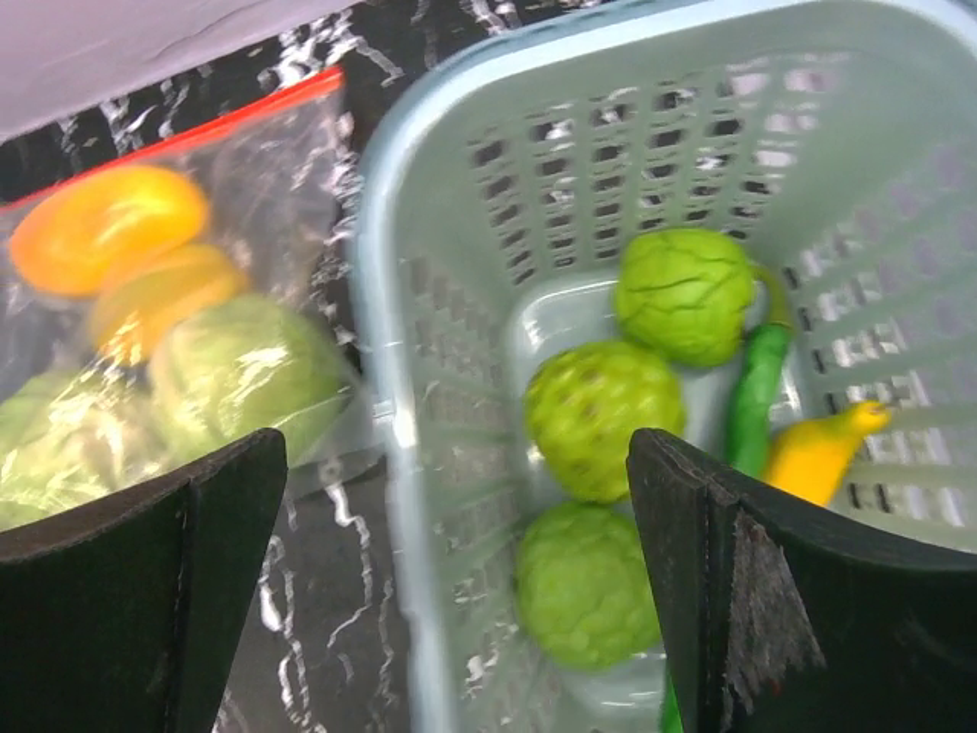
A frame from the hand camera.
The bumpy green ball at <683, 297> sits 16.0 cm from the gripper's fingertips.
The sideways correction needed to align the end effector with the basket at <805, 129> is 12.7 cm to the right.
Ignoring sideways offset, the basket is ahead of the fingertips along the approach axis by 12.5 cm.
